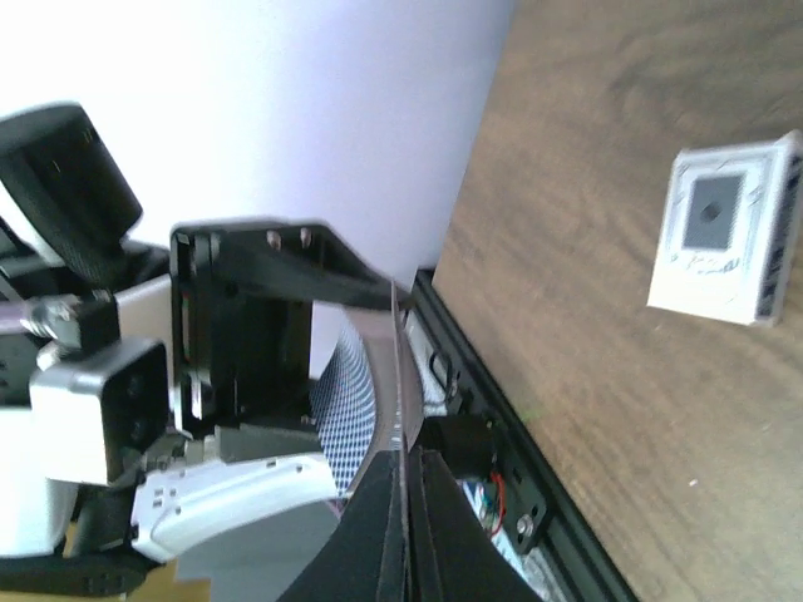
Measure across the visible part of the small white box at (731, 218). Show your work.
Actual size ≈ 9.0 cm
Edges: (713, 318), (745, 144)
Size in pixels = √((745 - 713)² + (318 - 144)²) = 177 px
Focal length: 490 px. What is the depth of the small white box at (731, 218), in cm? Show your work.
Depth = focal length · actual size / size in pixels = 490 · 9.0 / 177 = 24.9 cm
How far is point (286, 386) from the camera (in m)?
0.25
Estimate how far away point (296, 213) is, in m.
0.64
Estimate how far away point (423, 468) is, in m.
0.08
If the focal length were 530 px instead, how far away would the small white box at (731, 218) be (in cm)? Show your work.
Depth = focal length · actual size / size in pixels = 530 · 9.0 / 177 = 26.9 cm
